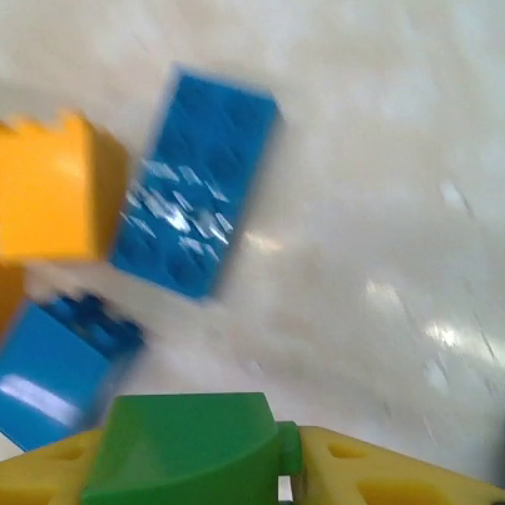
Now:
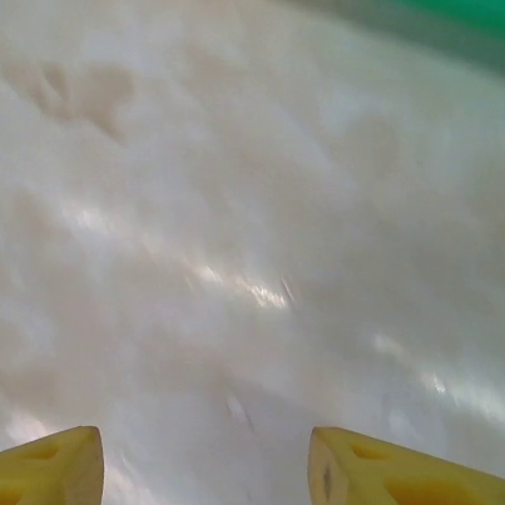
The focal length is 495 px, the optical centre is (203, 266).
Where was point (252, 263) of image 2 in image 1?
[470, 31]
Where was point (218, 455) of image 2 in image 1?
[433, 250]
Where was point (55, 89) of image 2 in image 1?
out of view
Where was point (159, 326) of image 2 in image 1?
[356, 112]
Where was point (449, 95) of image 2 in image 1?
out of view
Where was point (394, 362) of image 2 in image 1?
out of view
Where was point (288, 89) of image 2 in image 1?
out of view
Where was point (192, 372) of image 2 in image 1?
[398, 161]
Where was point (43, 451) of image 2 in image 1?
on the gripper
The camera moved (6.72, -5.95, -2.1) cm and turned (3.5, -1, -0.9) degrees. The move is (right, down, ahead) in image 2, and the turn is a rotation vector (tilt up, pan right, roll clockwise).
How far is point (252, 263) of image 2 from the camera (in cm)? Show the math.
In image 1: (470, 31)
Lens distortion: small
Corrected for the turn = (470, 31) rotated by (-3.5, 1, 0.9) degrees = (477, 69)
Disparity in x = 477 - 252 = 225 px
Pixels from centre = 477 - 203 = 274 px
Depth = (focal length × move right - pixels from centre × move ahead) / disparity = (495 × 6.72 - 274 × (-2.1)) / 225 = (3326.4 - (-575.4)) / 225 = 3901.8 / 225 = 17.3 cm
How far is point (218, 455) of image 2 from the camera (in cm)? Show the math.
In image 1: (433, 250)
Lens distortion: small
Corrected for the turn = (433, 250) rotated by (-3.5, 1, 0.9) degrees = (444, 284)
Disparity in x = 444 - 218 = 226 px
Pixels from centre = 444 - 203 = 241 px
Depth = (focal length × move right - pixels from centre × move ahead) / disparity = (495 × 6.72 - 241 × (-2.1)) / 226 = (3326.4 - (-506.1)) / 226 = 3832.5 / 226 = 17.0 cm
